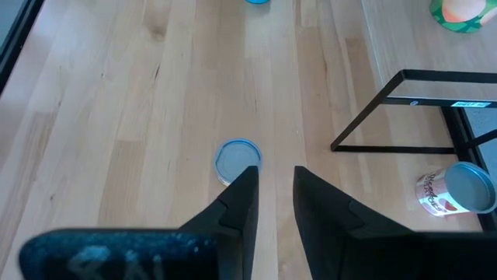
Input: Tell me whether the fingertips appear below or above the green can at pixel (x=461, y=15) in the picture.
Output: below
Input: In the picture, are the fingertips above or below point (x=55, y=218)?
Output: above
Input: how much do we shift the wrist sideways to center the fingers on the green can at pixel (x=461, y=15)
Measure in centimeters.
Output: right: 24cm
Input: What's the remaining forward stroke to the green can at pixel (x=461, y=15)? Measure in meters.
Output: 0.22m
